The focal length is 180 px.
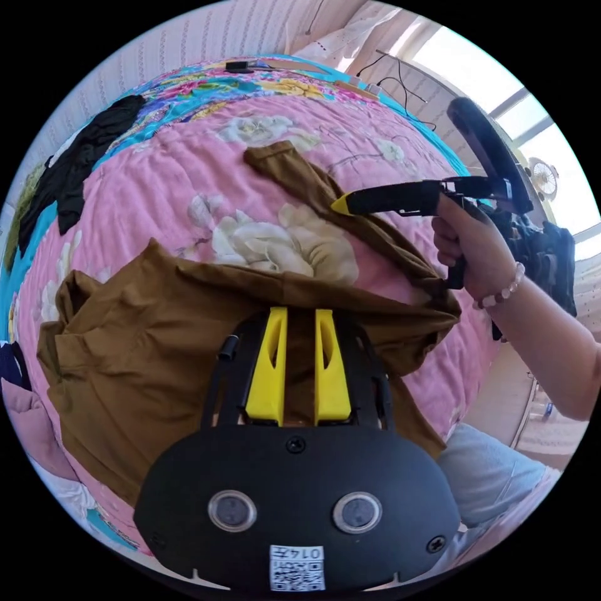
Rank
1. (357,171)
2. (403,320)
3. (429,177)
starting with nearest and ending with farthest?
(403,320) < (357,171) < (429,177)

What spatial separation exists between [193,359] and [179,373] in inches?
0.86

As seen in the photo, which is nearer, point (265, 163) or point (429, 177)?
point (265, 163)

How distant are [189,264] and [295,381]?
15.9cm

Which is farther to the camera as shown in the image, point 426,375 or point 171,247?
point 426,375

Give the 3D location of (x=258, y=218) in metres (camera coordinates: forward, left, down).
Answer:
(0.189, 0.051, -0.104)

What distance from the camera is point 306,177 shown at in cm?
19.5

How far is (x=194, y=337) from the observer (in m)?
0.153

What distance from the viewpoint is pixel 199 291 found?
16.0cm

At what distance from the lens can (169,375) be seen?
0.461 ft

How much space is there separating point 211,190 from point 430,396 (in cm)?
42.4

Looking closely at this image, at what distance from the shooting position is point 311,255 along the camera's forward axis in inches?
7.78

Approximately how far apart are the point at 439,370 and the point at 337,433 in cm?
27.5

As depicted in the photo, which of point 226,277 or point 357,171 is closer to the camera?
point 226,277

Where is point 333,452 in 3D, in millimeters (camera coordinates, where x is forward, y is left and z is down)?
(43, -10, 45)

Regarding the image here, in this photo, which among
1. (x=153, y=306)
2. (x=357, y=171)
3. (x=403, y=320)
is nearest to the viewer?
(x=153, y=306)

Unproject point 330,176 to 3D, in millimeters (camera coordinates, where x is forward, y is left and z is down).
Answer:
(209, -41, -184)

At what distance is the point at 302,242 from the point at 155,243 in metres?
0.169

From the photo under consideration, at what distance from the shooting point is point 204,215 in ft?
0.559

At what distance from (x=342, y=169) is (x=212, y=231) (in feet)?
0.709

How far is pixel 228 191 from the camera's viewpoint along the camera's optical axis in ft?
0.590

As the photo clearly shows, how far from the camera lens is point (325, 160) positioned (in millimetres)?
218

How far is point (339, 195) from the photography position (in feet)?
0.688
